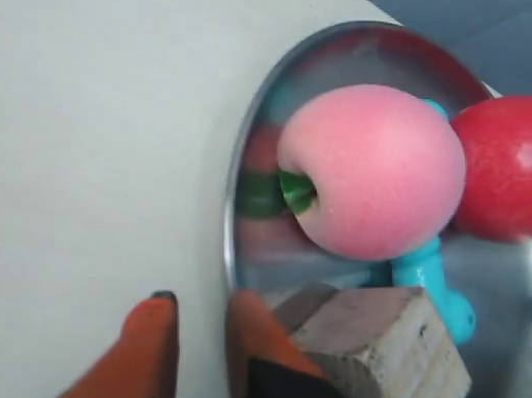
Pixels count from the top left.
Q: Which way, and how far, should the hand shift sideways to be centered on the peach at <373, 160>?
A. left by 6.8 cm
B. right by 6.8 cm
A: B
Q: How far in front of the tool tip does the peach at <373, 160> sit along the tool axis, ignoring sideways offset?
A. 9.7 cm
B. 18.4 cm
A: A
